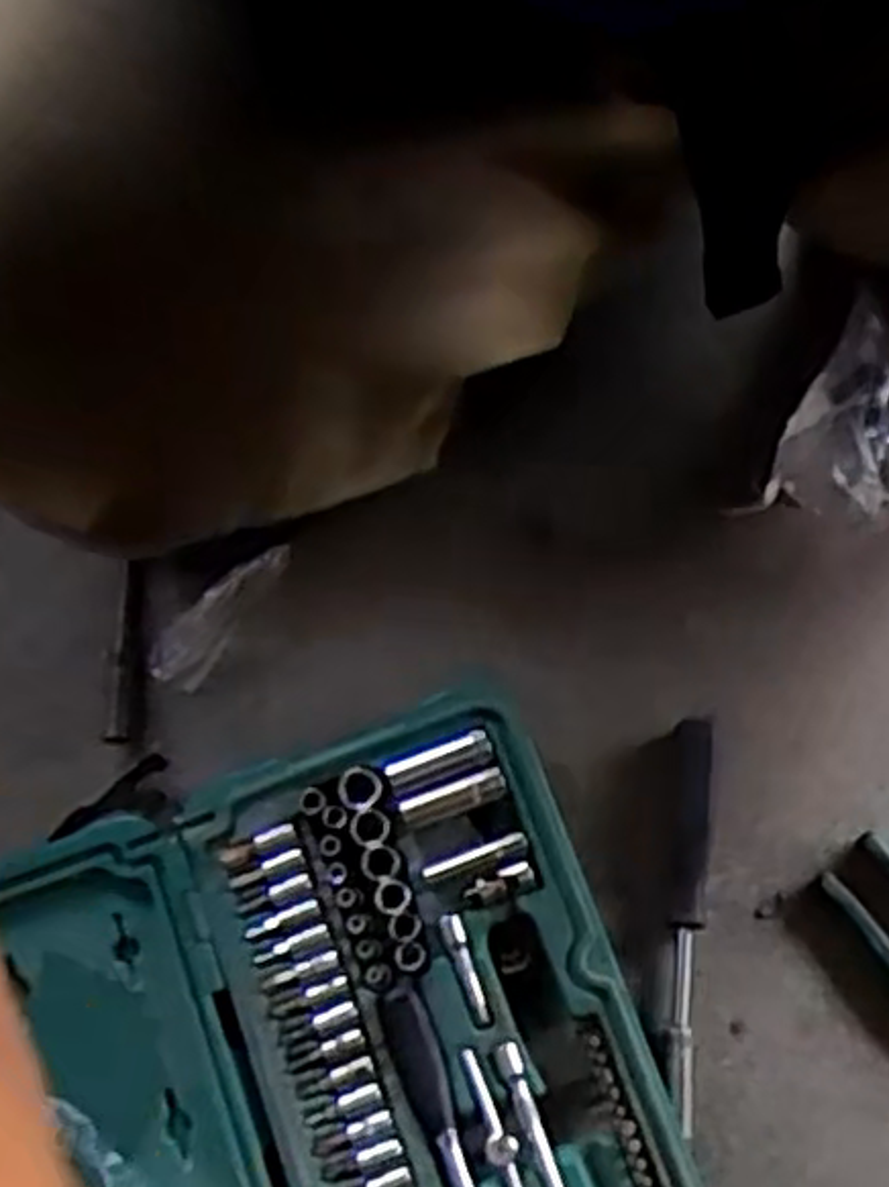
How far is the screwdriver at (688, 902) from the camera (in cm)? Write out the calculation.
Edges: (693, 717), (680, 1129)
Physical size parallel to the image plane: about 19.6 cm
Apparent size = sqrt((693 - 680)^2 + (1129 - 717)^2) = 412 px
Focal length: about 1290 px
Depth = focal length * physical size / apparent size = 1290 * 19.6 / 412 = 61.4 cm
